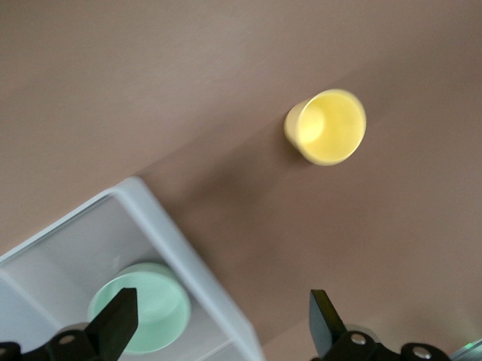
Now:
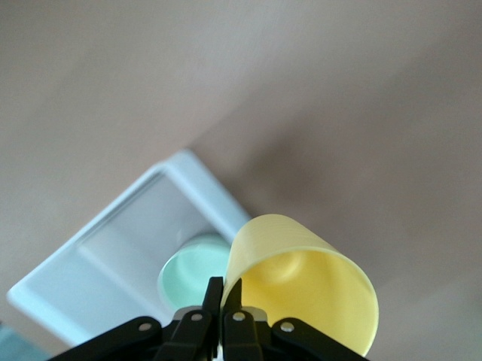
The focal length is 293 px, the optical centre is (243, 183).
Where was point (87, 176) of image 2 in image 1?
[23, 193]
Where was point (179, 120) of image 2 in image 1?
[132, 148]
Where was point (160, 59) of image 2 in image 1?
[121, 90]
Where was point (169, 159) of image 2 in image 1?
[119, 184]
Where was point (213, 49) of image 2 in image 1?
[174, 88]
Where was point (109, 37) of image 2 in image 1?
[72, 62]
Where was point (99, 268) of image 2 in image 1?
[17, 295]
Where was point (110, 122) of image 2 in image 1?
[59, 142]
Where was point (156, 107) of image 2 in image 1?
[110, 133]
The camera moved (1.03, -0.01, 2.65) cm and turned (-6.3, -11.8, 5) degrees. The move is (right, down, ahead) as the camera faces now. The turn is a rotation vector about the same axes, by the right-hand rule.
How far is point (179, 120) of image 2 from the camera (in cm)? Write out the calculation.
Same point in image 1: (132, 148)
Lens distortion: small
Corrected for the turn = (132, 148) rotated by (6.3, 11.8, -5) degrees = (192, 125)
Shift in x = 192 - 179 = 13 px
Pixels from centre = 192 - 243 = -51 px
Depth = (focal length * move right - pixels from centre * move ahead) / shift = (293 * 1.03 - (-51) * 2.65) / 13 = (301.79 - (-135.15)) / 13 = 436.94 / 13 = 33.6 cm
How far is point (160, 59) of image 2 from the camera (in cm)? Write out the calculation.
Same point in image 1: (121, 90)
Lens distortion: small
Corrected for the turn = (121, 90) rotated by (6.3, 11.8, -5) degrees = (175, 69)
Shift in x = 175 - 160 = 15 px
Pixels from centre = 175 - 243 = -68 px
Depth = (focal length * move right - pixels from centre * move ahead) / shift = (293 * 1.03 - (-68) * 2.65) / 15 = (301.79 - (-180.2)) / 15 = 481.99 / 15 = 32.1 cm
